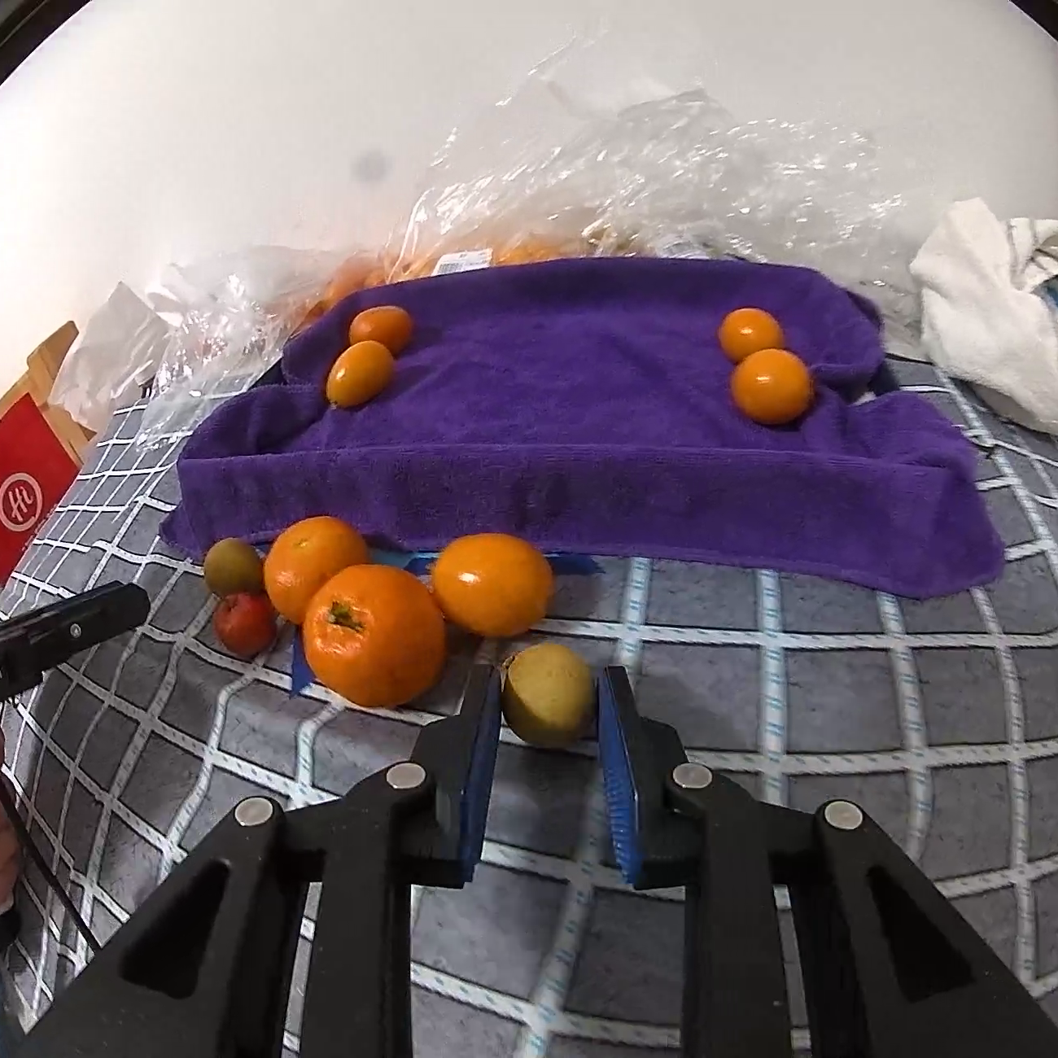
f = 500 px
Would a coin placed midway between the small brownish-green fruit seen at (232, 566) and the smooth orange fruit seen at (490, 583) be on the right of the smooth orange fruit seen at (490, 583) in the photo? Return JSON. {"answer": "no"}
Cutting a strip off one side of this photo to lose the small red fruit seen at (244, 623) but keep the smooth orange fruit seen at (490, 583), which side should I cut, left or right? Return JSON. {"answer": "left"}
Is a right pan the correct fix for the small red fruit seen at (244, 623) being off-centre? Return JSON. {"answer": "no"}
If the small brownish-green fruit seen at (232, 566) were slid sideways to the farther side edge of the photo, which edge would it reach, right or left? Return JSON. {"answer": "right"}
